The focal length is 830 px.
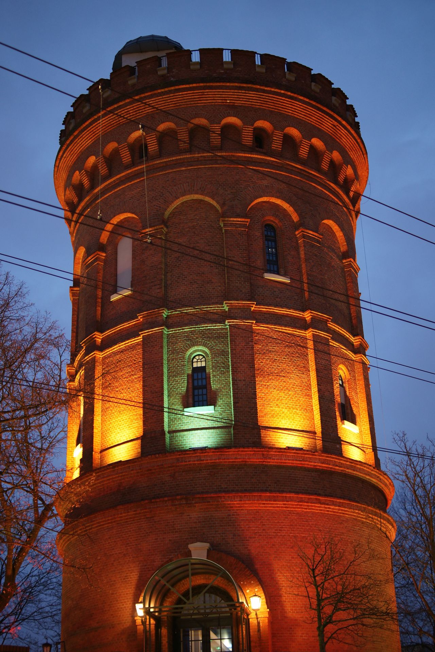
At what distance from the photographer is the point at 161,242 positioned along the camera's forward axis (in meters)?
26.8

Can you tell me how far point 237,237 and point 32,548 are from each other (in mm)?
11811

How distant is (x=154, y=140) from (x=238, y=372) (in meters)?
8.65

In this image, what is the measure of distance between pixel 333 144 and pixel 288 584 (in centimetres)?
1556

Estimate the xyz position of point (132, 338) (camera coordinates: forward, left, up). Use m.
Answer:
(26.16, 2.69, -0.40)

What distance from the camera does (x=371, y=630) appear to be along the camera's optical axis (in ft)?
77.1

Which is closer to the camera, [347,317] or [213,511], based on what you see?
[213,511]

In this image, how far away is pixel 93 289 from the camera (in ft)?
93.5

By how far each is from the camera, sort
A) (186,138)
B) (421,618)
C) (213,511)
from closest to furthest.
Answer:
(213,511), (186,138), (421,618)

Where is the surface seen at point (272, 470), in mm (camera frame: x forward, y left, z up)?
(23375, -1544, -4077)

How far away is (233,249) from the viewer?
26.3 meters

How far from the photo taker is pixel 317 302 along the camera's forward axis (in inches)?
1061

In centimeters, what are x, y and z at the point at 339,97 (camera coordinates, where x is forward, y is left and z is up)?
(3048, -448, 838)

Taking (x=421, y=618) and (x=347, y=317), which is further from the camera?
(x=421, y=618)

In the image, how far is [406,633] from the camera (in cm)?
3042

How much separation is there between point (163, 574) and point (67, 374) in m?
9.84

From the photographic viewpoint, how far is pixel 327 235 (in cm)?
2922

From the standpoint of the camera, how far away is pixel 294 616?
21938 millimetres

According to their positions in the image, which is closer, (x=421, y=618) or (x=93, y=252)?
(x=93, y=252)

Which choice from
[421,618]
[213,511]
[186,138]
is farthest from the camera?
[421,618]

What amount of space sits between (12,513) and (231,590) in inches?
261

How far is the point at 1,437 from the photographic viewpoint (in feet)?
65.0

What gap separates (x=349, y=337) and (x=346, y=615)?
9.45m
